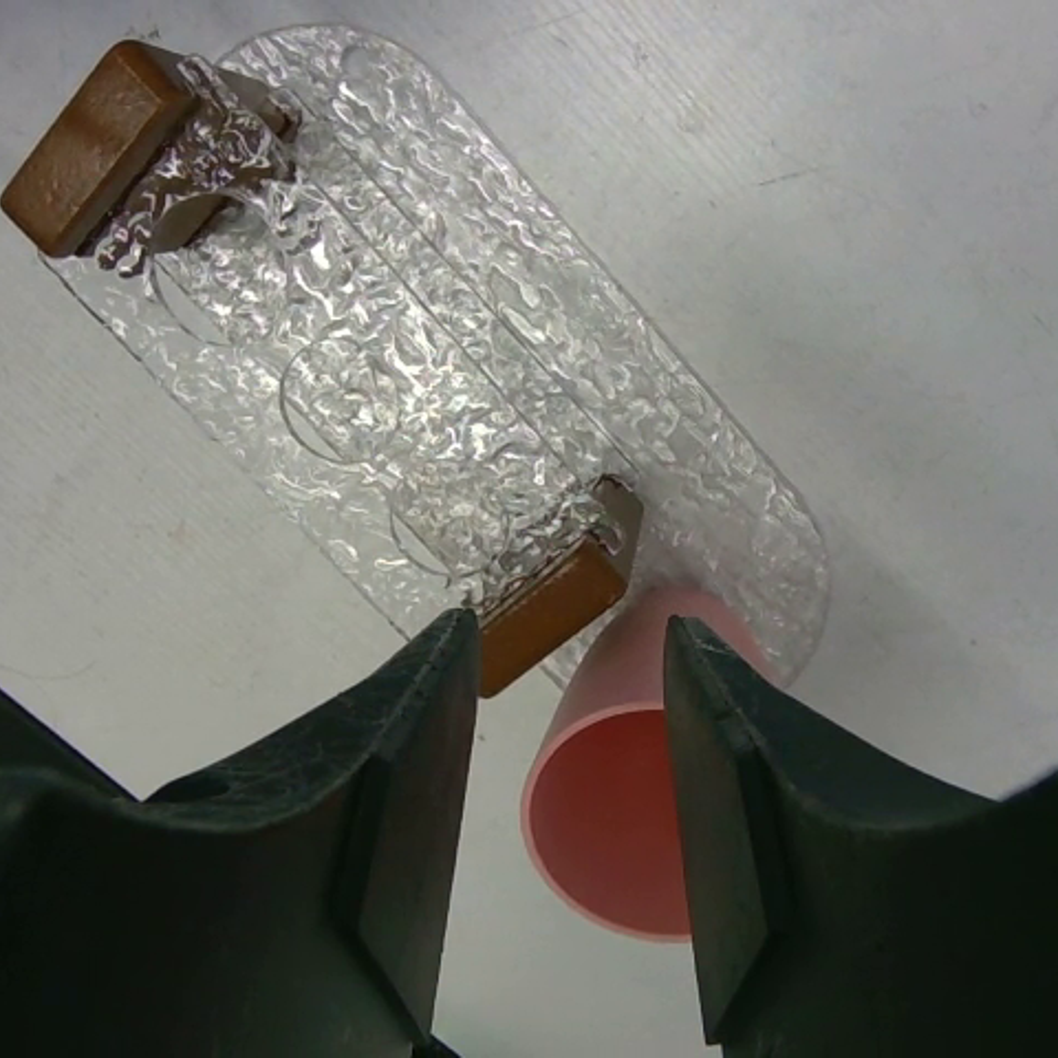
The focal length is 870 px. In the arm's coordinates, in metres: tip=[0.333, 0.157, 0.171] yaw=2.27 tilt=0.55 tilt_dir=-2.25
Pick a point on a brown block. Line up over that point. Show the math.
Brown block: pixel (131, 104)
Spot straight below the gripper: (628, 426)
Error right in the image ≈ -0.120 m
Error up in the image ≈ 0.095 m
Image right, in the arm's axes = (cos(yaw), sin(yaw)) = (cos(2.27), sin(2.27)) = (-0.644, 0.765)
Image up, in the arm's axes = (-sin(yaw), cos(yaw)) = (-0.765, -0.644)
Move = error right · image right + error up · image up = -0.120 · (-0.644, 0.765) + 0.095 · (-0.765, -0.644) = (0.005, -0.153) m
Goal = tip + move = (0.333, 0.157) + (0.005, -0.153) = (0.338, 0.004) m
Distance to move = √(0.005² + (-0.153)²) = 0.153 m
Lined up to begin with (within 0.02 m)? 0.153 ≥ 0.02, so no
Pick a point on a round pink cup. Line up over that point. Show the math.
Round pink cup: pixel (600, 803)
Spot straight below the gripper: (628, 426)
Error right in the image ≈ -0.002 m
Error up in the image ≈ -0.103 m
Image right, in the arm's axes = (cos(yaw), sin(yaw)) = (cos(2.27), sin(2.27)) = (-0.644, 0.765)
Image up, in the arm's axes = (-sin(yaw), cos(yaw)) = (-0.765, -0.644)
Move = error right · image right + error up · image up = -0.002 · (-0.644, 0.765) + (-0.103) · (-0.765, -0.644) = (0.080, 0.065) m
Goal = tip + move = (0.333, 0.157) + (0.080, 0.065) = (0.413, 0.222) m
Distance to move = √(0.080² + 0.065²) = 0.103 m
Lined up to begin with (within 0.02 m)? 0.103 ≥ 0.02, so no
